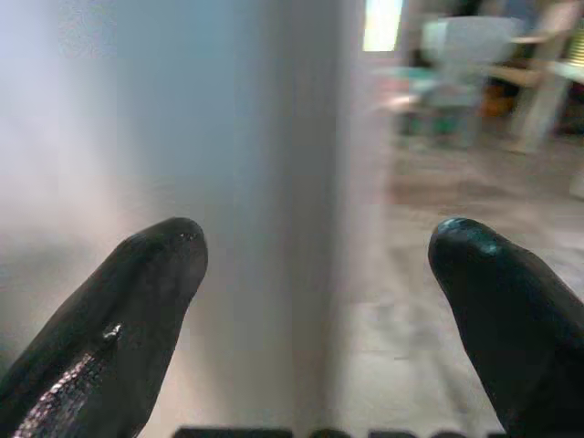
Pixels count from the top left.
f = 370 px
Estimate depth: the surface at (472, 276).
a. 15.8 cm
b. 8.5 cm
b

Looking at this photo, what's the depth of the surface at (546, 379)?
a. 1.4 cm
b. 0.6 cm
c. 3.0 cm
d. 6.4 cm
d

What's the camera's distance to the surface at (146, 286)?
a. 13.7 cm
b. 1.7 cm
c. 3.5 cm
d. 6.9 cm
d

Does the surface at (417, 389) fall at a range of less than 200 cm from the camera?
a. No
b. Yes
b

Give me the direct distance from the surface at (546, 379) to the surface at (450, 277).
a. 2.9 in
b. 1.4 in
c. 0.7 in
b

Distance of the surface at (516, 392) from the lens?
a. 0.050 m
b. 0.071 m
b

